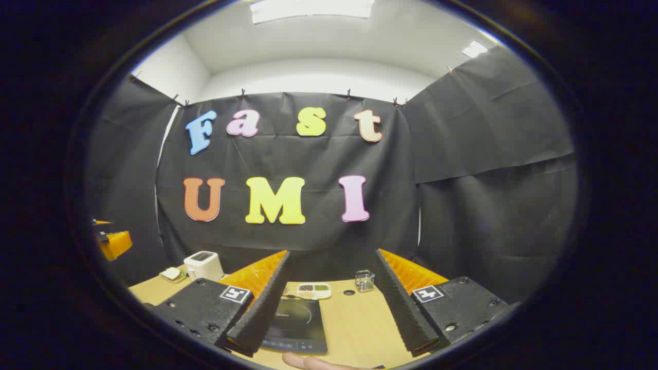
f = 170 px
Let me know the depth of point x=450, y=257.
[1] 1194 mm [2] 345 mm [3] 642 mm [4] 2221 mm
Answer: 3
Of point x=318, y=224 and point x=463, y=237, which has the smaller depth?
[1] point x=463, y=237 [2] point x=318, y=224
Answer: 1
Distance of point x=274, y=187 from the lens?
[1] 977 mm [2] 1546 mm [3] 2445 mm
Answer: 1
